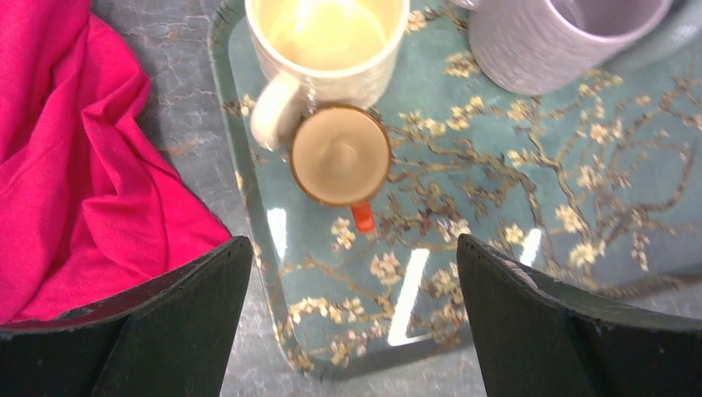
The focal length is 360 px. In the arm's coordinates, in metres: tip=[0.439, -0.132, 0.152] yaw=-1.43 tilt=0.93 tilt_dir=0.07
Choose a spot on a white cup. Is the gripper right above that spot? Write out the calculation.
White cup: at (328, 41)
Going straight down, the gripper lands at: (338, 231)
Error right in the image ≈ -0.008 m
Error up in the image ≈ 0.146 m
Image right, in the arm's axes = (cos(yaw), sin(yaw)) = (cos(-1.43), sin(-1.43)) = (0.140, -0.990)
Image up, in the arm's axes = (-sin(yaw), cos(yaw)) = (0.990, 0.140)
Move = error right × image right + error up × image up = -0.008 × (0.140, -0.990) + 0.146 × (0.990, 0.140) = (0.143, 0.028) m
Goal = tip + move = (0.439, -0.132) + (0.143, 0.028) = (0.582, -0.104) m
Distance to move = √(0.143² + 0.028²) = 0.146 m
Lined up (within 0.02 m)? 0.146 ≥ 0.02, so no
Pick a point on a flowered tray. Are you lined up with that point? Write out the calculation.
Flowered tray: at (556, 174)
Going straight down, the gripper lands at: (338, 231)
Error right in the image ≈ 0.181 m
Error up in the image ≈ 0.046 m
Image right, in the arm's axes = (cos(yaw), sin(yaw)) = (cos(-1.43), sin(-1.43)) = (0.140, -0.990)
Image up, in the arm's axes = (-sin(yaw), cos(yaw)) = (0.990, 0.140)
Move = error right × image right + error up × image up = 0.181 × (0.140, -0.990) + 0.046 × (0.990, 0.140) = (0.071, -0.173) m
Goal = tip + move = (0.439, -0.132) + (0.071, -0.173) = (0.510, -0.305) m
Distance to move = √(0.071² + (-0.173)²) = 0.187 m
Lined up (within 0.02 m)? 0.187 ≥ 0.02, so no
